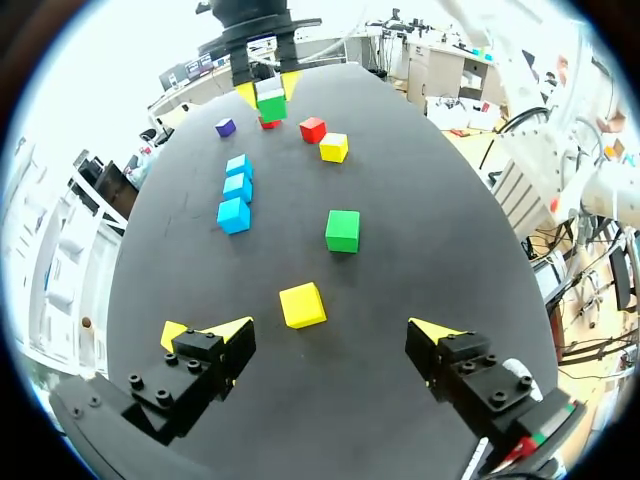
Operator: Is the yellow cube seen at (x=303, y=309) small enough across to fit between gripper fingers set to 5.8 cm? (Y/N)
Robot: Y.
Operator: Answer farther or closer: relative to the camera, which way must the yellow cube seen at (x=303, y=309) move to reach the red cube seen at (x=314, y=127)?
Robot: Farther.
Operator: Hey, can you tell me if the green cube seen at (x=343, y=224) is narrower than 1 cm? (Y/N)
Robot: N.
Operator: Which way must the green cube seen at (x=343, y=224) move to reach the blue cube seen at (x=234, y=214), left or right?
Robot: Left.
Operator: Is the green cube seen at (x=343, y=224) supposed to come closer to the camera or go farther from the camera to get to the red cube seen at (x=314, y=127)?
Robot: Farther.
